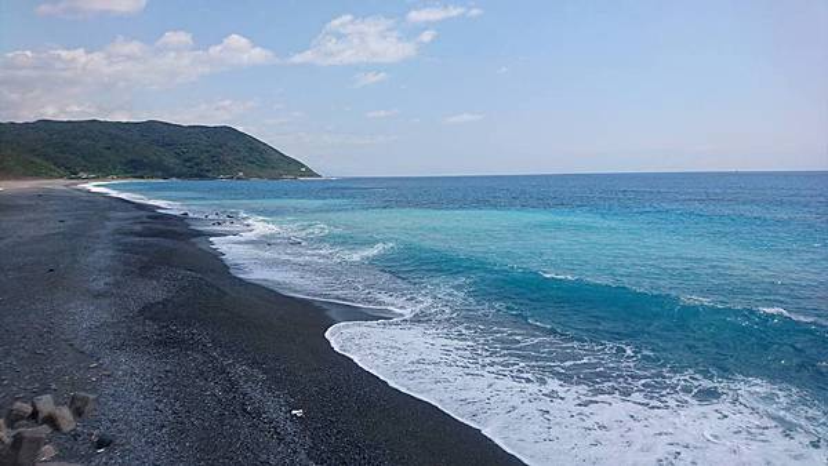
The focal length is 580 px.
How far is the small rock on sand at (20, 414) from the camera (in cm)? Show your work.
Opposite edges: (14, 402), (14, 425)
True size ~ 30.3 cm
Size in the image = 425 - 402 = 23 px
Distance = focal length * true size / size in the image = 580 * 30.3 / 23 = 764.1 cm
